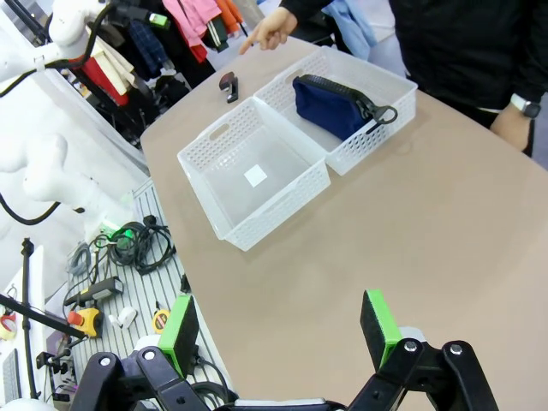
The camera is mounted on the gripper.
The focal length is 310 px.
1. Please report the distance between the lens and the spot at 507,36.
37.1 centimeters
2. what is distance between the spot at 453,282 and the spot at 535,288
12.5 centimeters
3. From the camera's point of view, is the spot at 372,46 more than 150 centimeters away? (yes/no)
yes
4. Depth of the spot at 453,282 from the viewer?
36.2 centimeters
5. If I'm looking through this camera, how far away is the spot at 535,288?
29.9 centimeters
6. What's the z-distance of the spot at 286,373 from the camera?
39.6 centimeters
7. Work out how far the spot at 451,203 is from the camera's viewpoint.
41.9 centimeters
